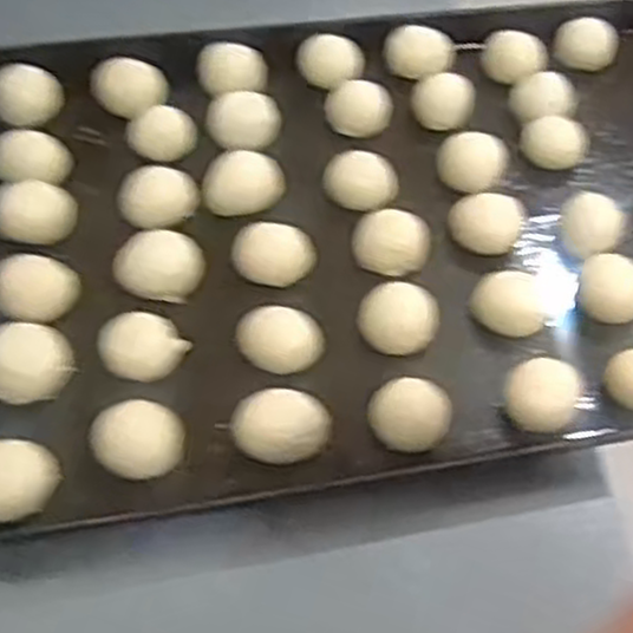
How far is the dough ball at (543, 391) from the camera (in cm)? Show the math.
Edge pixels: (503, 394), (581, 394)
Physical span ~ 4.8 cm
Span in pixels = 581 - 503 = 78 px
Focal length ~ 920 px
Depth = focal length * physical span / span in pixels = 920 * 4.8 / 78 = 56.6 cm
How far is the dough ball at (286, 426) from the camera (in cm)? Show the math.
Edge pixels: (230, 426), (331, 426)
Physical span ~ 6.0 cm
Span in pixels = 331 - 230 = 101 px
Depth = focal length * physical span / span in pixels = 920 * 6.0 / 101 = 54.7 cm
